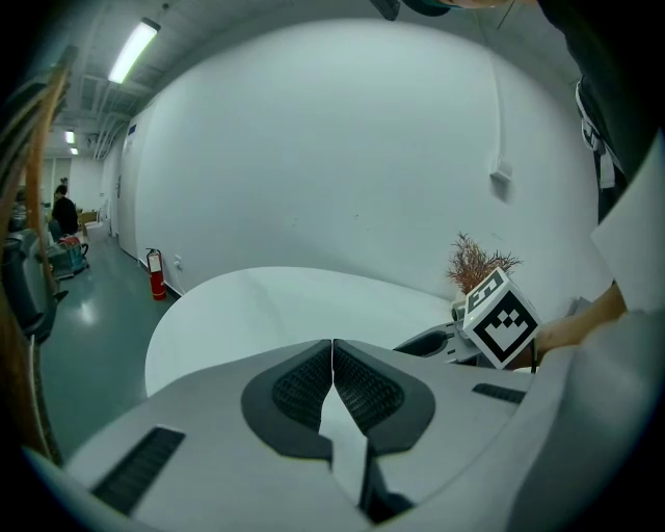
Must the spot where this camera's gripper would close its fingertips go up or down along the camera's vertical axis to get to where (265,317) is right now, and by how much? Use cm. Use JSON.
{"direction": "down", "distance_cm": 5.3}

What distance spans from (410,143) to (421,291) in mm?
593

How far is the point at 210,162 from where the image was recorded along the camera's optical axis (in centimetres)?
69.9

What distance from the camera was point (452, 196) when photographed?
49.1cm

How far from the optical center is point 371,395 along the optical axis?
63mm

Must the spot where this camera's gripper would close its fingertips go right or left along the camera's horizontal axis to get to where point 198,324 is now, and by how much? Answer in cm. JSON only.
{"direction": "left", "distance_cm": 23.2}

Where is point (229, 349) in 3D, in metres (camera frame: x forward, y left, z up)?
(0.192, 0.153, -0.130)

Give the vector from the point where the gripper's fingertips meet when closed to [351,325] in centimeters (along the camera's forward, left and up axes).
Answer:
(21.4, -3.4, -8.3)

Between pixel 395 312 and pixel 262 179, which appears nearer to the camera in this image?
pixel 395 312

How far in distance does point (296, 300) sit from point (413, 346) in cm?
26.1

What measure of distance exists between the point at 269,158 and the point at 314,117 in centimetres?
26.8

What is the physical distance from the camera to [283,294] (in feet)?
1.228

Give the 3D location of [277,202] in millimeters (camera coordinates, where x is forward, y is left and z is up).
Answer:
(660, 242, 270)

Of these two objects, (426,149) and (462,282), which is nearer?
(462,282)

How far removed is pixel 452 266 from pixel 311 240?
597 mm

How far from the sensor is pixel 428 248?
56.1 centimetres

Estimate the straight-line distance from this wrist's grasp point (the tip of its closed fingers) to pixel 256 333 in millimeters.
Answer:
201

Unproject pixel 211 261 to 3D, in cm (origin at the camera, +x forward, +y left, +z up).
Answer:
(85.8, 76.4, 0.7)

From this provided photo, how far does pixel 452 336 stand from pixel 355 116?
764mm

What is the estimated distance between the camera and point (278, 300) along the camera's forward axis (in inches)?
13.63

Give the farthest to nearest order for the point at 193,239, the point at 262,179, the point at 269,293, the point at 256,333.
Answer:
the point at 193,239 → the point at 262,179 → the point at 269,293 → the point at 256,333

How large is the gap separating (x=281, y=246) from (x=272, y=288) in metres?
0.359

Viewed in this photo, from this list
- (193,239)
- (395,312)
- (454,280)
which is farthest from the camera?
(193,239)

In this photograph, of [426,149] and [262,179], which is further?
[262,179]

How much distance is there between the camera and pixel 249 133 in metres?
0.609

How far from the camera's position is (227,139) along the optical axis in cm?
64.3

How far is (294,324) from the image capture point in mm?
286
